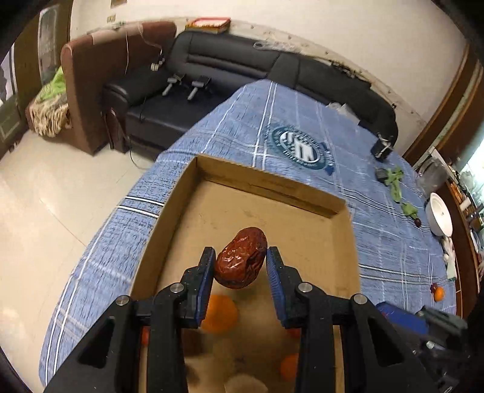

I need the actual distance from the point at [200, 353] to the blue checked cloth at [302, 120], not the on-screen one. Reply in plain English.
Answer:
It comes to 19 in.
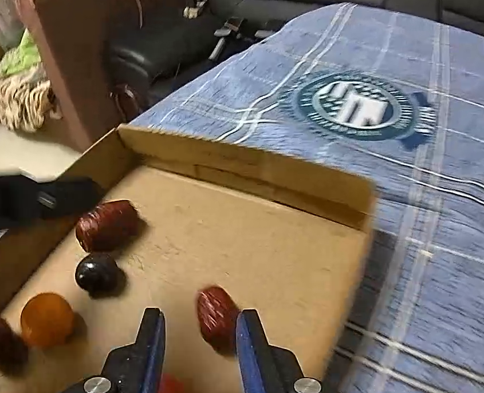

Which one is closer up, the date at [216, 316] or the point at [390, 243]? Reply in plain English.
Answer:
The date at [216, 316], it seems.
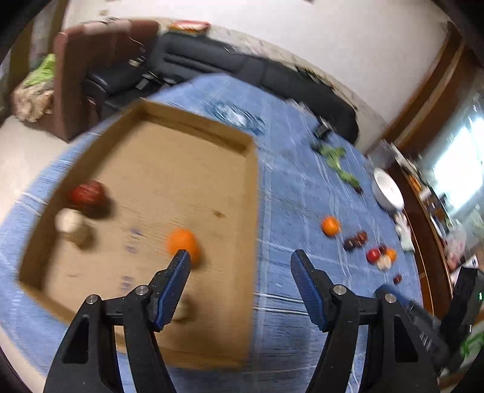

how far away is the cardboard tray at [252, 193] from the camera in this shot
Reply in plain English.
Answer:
9 in or so.
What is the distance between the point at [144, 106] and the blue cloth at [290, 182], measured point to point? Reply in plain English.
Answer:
Looks like 11 in.
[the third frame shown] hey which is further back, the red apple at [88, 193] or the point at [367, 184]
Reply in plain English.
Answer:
The point at [367, 184] is further.
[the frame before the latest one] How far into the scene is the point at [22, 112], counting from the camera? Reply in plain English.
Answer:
The depth is 66 in.
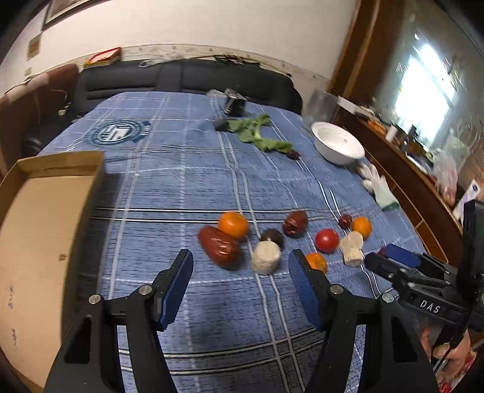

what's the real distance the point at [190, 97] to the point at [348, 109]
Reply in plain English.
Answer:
About 34 in, straight-line.
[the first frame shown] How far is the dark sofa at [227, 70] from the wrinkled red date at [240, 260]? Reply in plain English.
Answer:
I'd say 52 in.
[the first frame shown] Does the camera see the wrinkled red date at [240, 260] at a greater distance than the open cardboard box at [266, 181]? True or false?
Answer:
False
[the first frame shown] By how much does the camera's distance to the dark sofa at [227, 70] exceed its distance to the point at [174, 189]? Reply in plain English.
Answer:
34 in more distance.
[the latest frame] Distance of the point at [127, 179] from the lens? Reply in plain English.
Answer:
The camera is 9 in from the point at [127, 179].
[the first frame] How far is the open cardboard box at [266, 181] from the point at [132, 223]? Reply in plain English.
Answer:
Just about 6 in.
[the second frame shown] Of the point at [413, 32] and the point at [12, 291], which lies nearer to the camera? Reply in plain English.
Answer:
Looks like the point at [12, 291].
